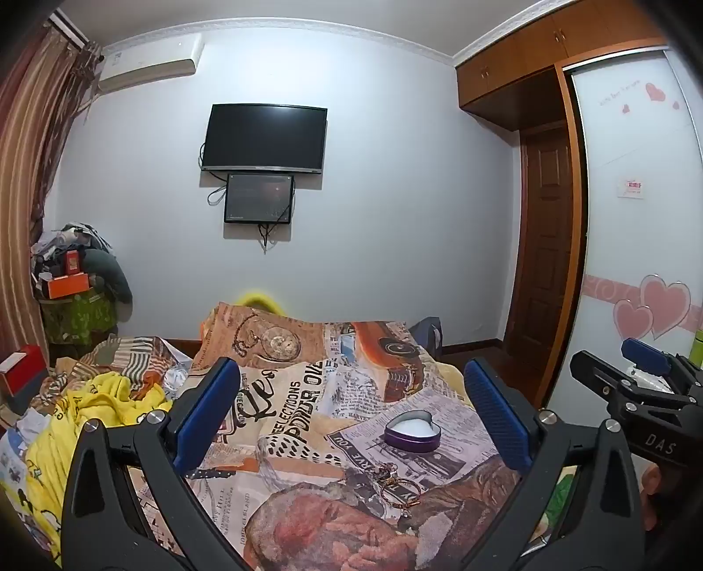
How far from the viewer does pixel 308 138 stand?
143.6 cm

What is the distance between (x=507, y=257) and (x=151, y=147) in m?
2.90

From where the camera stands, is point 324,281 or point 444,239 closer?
point 324,281

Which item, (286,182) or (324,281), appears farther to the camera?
(324,281)

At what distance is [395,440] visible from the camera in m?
0.41

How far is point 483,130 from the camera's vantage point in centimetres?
182.8

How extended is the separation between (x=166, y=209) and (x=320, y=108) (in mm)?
1140

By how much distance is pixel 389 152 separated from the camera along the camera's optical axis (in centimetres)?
166.0

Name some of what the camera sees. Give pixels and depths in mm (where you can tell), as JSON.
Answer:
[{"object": "red box", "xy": [24, 369]}, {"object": "purple heart-shaped tin", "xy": [413, 433], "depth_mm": 424}, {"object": "television", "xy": [264, 137], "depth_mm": 1362}]

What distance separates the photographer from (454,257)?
1949mm

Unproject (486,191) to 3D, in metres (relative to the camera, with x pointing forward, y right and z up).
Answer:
(1.934, 1.104, 0.753)

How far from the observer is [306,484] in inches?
11.08

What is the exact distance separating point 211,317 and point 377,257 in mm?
1176

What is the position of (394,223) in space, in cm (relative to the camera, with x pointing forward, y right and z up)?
(176.0, 28.5, 39.8)

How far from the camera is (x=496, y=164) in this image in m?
1.92

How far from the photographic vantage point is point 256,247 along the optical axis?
5.079 ft

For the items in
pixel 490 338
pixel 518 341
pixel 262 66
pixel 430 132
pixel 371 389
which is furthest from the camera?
pixel 490 338

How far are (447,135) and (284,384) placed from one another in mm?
2007
